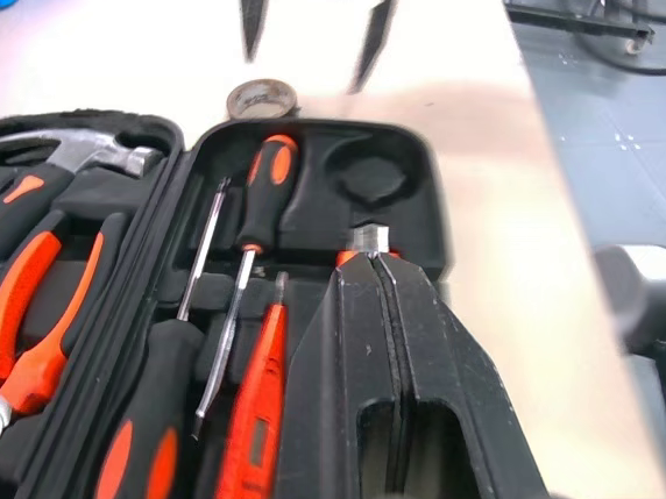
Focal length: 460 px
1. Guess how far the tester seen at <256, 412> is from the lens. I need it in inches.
6.7 in
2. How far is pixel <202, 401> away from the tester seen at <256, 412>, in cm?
2.5 cm
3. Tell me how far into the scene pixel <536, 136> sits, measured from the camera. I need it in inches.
12.1 in
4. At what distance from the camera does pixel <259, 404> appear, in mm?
172 mm
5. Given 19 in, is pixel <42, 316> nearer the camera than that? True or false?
true
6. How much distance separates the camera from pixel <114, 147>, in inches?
10.9 in
